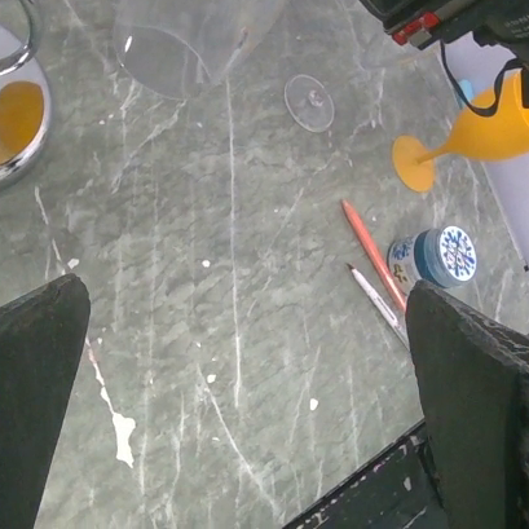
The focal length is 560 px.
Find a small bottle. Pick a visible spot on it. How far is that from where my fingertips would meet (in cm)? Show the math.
Where the fingertips would meet: at (245, 287), depth ≈ 14.9 cm
Small bottle: at (432, 256), depth ≈ 56.0 cm
Forward = object depth − fingertip depth = 56.0 − 14.9 = 41.1 cm
Right of the fingertips ≈ 17.0 cm
Down from the fingertips ≈ 1.7 cm
Distance = √(forward² + right² + down²) = √(41.1² + 17.0² + 1.7²) = 44.5 cm
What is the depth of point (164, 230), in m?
0.462
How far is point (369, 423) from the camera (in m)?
0.529
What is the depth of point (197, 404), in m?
0.435
